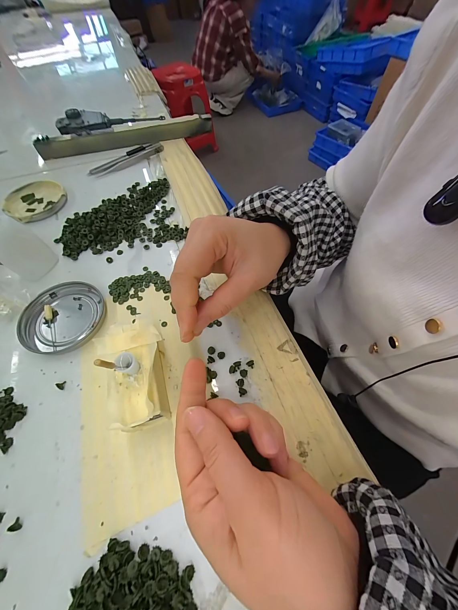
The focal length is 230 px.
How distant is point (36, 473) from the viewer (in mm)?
172

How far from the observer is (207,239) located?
15.7 centimetres

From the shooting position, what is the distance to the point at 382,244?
0.199 m

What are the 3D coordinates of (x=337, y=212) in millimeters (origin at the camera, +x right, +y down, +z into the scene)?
(131, -112, 278)

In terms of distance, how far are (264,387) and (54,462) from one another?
17.3 cm

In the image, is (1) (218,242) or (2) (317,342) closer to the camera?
(1) (218,242)

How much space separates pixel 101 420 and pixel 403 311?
0.853 feet

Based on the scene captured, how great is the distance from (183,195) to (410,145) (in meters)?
0.257

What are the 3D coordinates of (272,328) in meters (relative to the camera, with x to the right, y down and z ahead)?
(0.043, 0.023, 0.230)

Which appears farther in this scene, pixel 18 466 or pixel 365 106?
pixel 365 106

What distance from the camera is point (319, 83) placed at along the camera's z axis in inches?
77.92

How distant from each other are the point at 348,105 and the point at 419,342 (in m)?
2.393

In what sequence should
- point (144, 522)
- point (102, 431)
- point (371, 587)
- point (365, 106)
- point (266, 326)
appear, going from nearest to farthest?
point (371, 587) → point (144, 522) → point (102, 431) → point (266, 326) → point (365, 106)

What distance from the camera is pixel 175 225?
0.987 ft

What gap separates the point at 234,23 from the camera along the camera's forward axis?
1.695 meters

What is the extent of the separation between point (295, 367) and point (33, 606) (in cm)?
23.0

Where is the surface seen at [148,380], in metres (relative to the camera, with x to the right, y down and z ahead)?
(-0.060, 0.057, 0.173)

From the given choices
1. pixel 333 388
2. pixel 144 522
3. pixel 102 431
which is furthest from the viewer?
pixel 333 388

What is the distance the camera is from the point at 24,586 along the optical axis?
0.471 feet

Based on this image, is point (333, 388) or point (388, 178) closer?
point (388, 178)

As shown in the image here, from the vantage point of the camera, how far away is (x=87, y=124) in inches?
15.98

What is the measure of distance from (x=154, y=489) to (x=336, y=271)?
34.6 cm

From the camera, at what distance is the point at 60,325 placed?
23.4 centimetres
